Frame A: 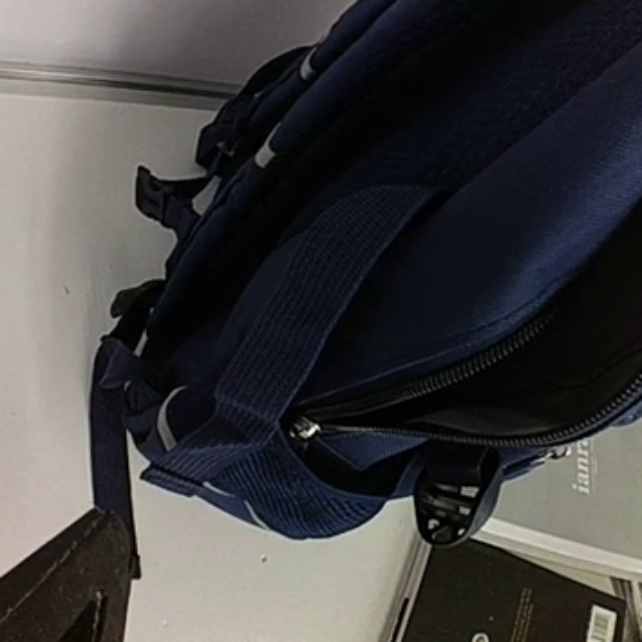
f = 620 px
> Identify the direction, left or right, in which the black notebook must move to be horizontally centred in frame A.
left
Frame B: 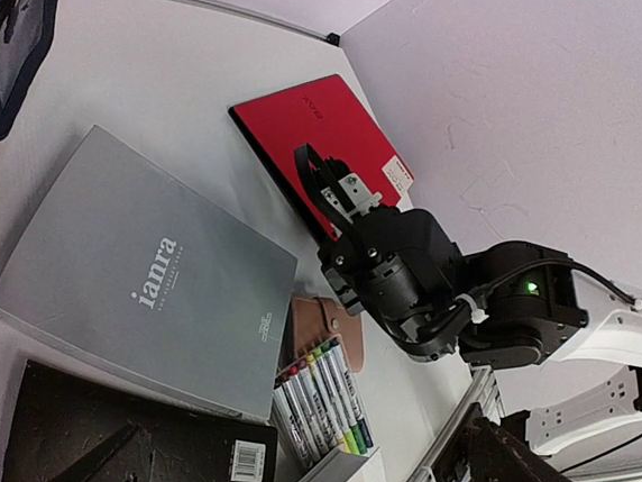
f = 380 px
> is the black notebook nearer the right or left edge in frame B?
left
